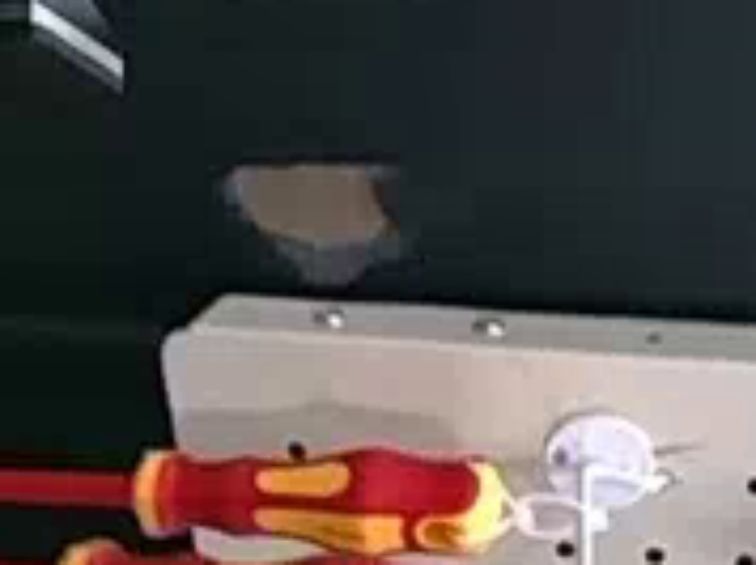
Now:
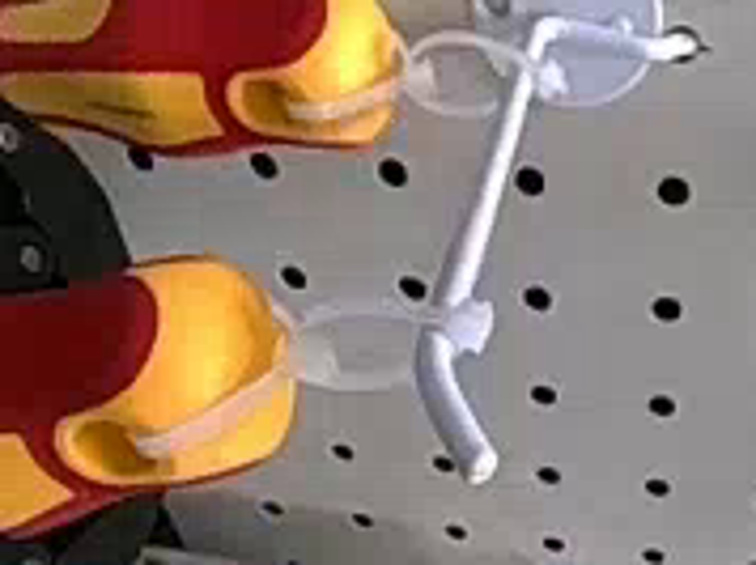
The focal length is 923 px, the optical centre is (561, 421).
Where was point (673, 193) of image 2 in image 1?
[654, 556]
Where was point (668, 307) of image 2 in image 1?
out of view
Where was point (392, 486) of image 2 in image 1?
out of view
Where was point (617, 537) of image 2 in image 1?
out of view
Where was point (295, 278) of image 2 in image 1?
out of view
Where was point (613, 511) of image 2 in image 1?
out of view
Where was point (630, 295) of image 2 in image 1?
out of view
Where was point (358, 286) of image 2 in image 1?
out of view
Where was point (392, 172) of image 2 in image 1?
hidden
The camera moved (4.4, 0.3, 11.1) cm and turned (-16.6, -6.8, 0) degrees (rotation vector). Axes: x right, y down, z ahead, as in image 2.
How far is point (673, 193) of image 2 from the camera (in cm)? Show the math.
In image 1: (654, 556)
Lens distortion: small
Corrected for the turn = (654, 556) rotated by (16.6, 6.8, 0) degrees = (767, 286)
Disparity in x = 767 - 673 = 94 px
Pixels from centre = 767 - 561 = 206 px
Depth = (focal length * move right - pixels from centre * move ahead) / disparity = (923 * 4.4 - 206 * 11.1) / 94 = (4061.2 - 2286.6) / 94 = 1774.6 / 94 = 18.9 cm
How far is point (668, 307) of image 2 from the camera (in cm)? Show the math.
In image 1: out of view, so can't triangulate
Depth ≈ 20.5 cm
